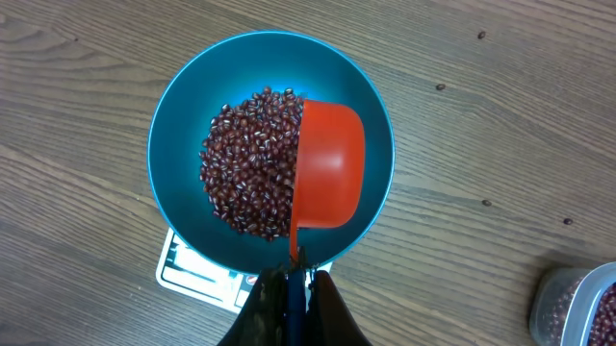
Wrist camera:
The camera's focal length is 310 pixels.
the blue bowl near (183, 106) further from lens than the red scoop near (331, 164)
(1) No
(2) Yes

(2)

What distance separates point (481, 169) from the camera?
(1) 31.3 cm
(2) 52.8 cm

(1)

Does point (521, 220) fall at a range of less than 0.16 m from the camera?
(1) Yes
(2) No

(2)

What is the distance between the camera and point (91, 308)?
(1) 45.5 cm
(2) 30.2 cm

(2)

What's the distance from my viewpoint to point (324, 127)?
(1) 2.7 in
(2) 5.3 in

(2)

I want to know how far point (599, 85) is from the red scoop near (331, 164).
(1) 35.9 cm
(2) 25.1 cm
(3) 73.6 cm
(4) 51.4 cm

(1)

